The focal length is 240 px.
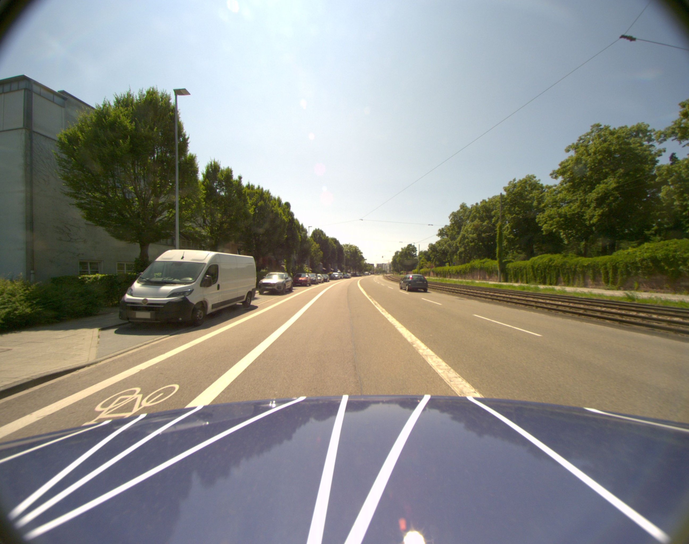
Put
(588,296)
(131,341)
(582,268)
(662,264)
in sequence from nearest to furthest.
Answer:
1. (131,341)
2. (588,296)
3. (662,264)
4. (582,268)

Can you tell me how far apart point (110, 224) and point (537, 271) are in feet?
116

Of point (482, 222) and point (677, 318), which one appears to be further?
point (482, 222)

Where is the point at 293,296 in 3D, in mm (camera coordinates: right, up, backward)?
(-3819, -1556, -17458)

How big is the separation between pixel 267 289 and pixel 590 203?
2948cm

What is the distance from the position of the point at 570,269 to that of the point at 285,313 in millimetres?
25996

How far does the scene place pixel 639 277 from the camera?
651 inches

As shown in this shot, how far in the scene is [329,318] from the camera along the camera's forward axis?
29.1 feet

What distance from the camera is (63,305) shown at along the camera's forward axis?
7.41m

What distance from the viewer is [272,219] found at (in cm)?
2478

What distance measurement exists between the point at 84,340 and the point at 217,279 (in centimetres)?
360

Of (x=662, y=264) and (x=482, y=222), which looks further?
(x=482, y=222)

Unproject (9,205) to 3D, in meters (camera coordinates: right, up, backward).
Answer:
(-16.47, 3.39, -11.87)

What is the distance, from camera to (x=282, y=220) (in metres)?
25.8

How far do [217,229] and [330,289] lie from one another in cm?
1082

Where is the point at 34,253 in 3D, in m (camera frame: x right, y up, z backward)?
(-15.40, 1.08, -11.99)

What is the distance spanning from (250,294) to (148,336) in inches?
213

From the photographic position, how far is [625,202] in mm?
21838

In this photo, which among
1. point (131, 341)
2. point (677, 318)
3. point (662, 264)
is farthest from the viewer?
point (662, 264)

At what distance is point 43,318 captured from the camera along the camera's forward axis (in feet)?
22.2

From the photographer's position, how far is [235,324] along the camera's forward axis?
830 centimetres

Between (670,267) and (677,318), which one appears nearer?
(677,318)

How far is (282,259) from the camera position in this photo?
33.6 m
